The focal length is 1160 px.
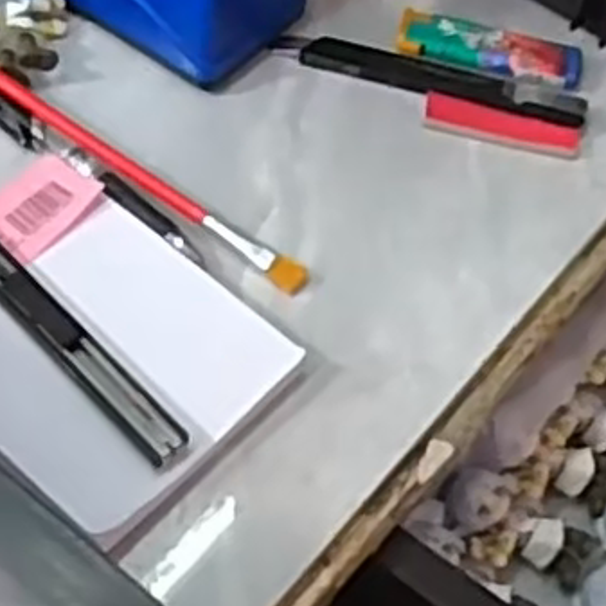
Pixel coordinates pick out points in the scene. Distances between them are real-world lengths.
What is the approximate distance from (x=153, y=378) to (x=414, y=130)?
0.544 feet

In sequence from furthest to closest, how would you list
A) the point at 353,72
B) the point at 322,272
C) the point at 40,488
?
the point at 353,72 → the point at 322,272 → the point at 40,488

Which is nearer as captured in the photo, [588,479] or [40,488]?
[40,488]

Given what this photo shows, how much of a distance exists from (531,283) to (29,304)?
0.19 metres

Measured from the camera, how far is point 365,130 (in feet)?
1.57

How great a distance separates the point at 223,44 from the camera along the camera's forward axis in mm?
463

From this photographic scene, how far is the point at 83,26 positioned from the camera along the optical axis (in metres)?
0.50

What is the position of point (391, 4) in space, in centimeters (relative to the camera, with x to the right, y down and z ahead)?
(4.0, -13.7, 53.0)

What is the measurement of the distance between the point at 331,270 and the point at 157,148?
0.09 metres

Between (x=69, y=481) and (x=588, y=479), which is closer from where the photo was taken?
(x=69, y=481)

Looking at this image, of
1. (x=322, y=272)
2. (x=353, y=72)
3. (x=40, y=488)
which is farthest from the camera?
(x=353, y=72)

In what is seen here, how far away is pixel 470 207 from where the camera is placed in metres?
0.46

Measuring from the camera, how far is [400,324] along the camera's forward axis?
1.407 ft

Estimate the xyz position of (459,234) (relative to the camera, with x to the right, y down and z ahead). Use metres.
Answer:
(0.061, -0.027, 0.454)

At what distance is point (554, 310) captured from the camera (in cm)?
45.4

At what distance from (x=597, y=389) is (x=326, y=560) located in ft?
0.74

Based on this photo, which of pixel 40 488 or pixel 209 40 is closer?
pixel 40 488

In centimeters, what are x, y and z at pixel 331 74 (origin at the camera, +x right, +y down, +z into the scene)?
(1.2, -9.8, 49.7)

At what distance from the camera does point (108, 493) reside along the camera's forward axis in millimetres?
363

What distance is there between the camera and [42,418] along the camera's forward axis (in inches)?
14.74

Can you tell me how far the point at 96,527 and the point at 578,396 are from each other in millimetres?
272

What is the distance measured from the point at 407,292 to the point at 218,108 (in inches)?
4.54

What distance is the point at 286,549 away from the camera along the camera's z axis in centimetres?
37.8
